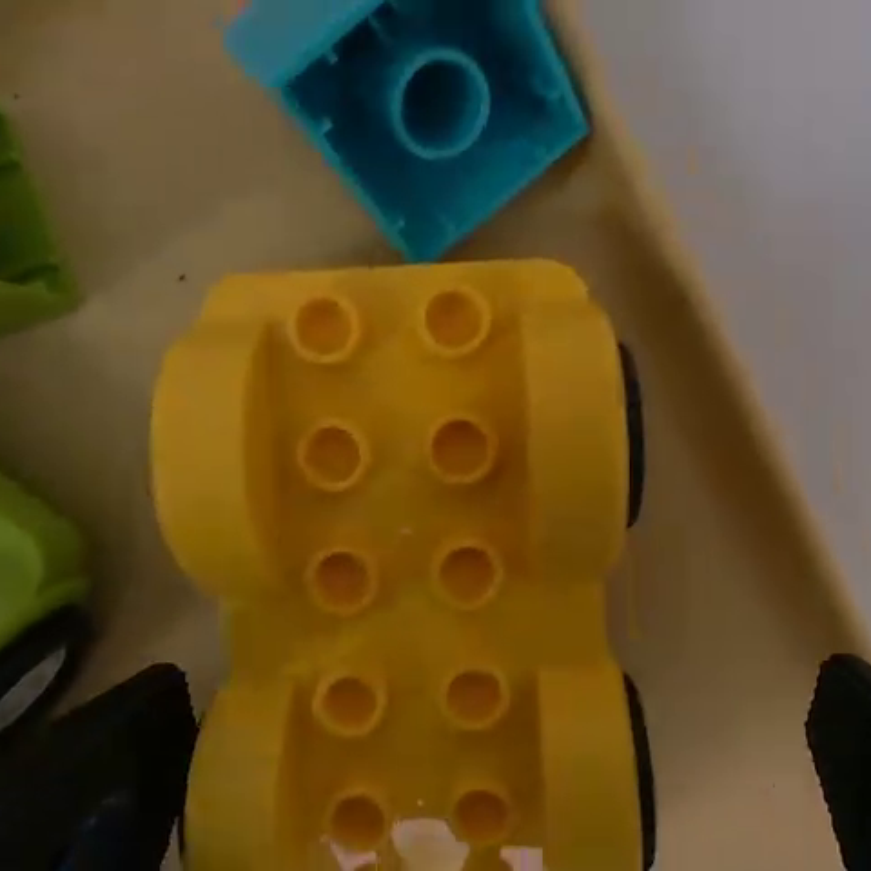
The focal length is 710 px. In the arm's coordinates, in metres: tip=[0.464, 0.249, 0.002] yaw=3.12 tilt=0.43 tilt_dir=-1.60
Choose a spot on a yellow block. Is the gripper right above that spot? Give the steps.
Yellow block: pixel (394, 452)
Spot straight below the gripper: (503, 699)
Error right in the picture ≈ -0.013 m
Error up in the picture ≈ 0.034 m
Picture right, in the arm's axes = (cos(yaw), sin(yaw)) = (cos(3.12), sin(3.12)) = (-1.000, 0.022)
Picture up, in the arm's axes = (-sin(yaw), cos(yaw)) = (-0.022, -1.000)
Move = error right × picture right + error up × picture up = -0.013 × (-1.000, 0.022) + 0.034 × (-0.022, -1.000) = (0.012, -0.034) m
Goal = tip + move = (0.464, 0.249) + (0.012, -0.034) = (0.476, 0.215) m
Length of the move = √(0.012² + (-0.034)²) = 0.036 m
Lined up (within 0.02 m)? 0.036 ≥ 0.02, so no
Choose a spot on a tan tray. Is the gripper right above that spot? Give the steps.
Tan tray: pixel (180, 182)
Spot straight below the gripper: (503, 699)
Error right in the picture ≈ -0.052 m
Error up in the picture ≈ 0.077 m
Picture right, in the arm's axes = (cos(yaw), sin(yaw)) = (cos(3.12), sin(3.12)) = (-1.000, 0.022)
Picture up, in the arm's axes = (-sin(yaw), cos(yaw)) = (-0.022, -1.000)
Move = error right × picture right + error up × picture up = -0.052 × (-1.000, 0.022) + 0.077 × (-0.022, -1.000) = (0.050, -0.078) m
Goal = tip + move = (0.464, 0.249) + (0.050, -0.078) = (0.514, 0.171) m
Length of the move = √(0.050² + (-0.078)²) = 0.093 m
Lined up (within 0.02 m)? 0.093 ≥ 0.02, so no
